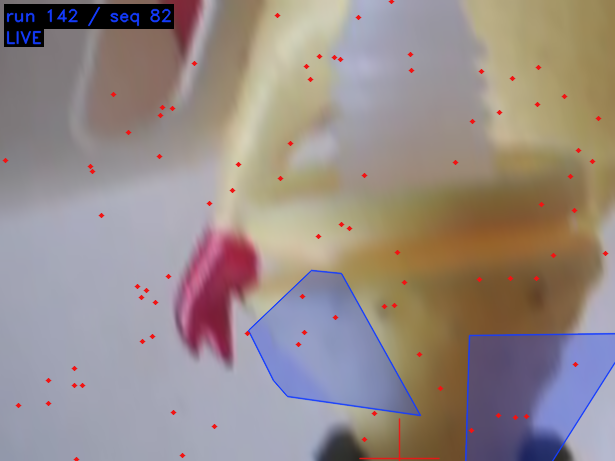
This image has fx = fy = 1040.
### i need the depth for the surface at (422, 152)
10.1 centimeters

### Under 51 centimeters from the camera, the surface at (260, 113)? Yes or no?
Yes

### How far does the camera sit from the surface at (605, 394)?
28.2 centimeters

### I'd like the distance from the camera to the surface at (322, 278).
9.9 centimeters

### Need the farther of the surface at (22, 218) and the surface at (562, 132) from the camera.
The surface at (22, 218)

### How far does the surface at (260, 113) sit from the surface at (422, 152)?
14.2 centimeters

